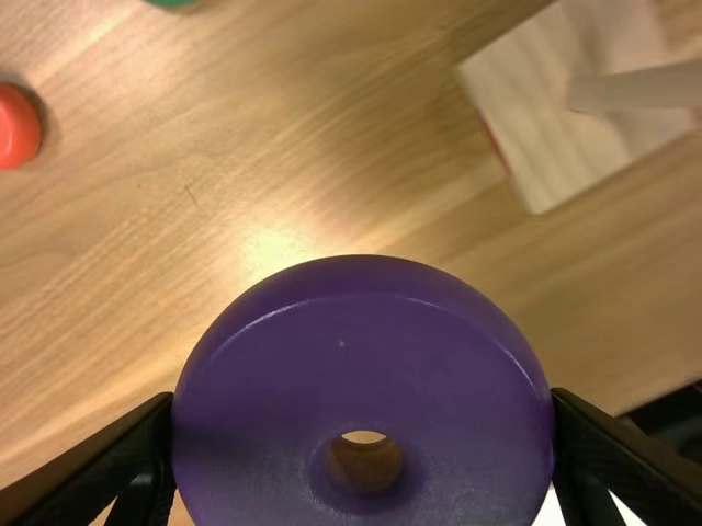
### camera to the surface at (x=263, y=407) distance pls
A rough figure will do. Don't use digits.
Seven centimetres.

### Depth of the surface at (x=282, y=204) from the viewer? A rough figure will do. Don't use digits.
Twenty-four centimetres.

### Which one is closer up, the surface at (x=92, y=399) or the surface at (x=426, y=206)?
The surface at (x=426, y=206).

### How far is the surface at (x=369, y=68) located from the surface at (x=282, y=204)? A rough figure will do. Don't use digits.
Eight centimetres.

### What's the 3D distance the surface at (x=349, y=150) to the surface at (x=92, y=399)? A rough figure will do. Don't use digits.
Twenty-three centimetres.

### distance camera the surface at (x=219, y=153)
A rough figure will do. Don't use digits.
Twenty-three centimetres.

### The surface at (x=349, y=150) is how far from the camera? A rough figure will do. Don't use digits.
Twenty-three centimetres.

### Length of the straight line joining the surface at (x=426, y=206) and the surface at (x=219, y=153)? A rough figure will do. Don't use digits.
Eleven centimetres.

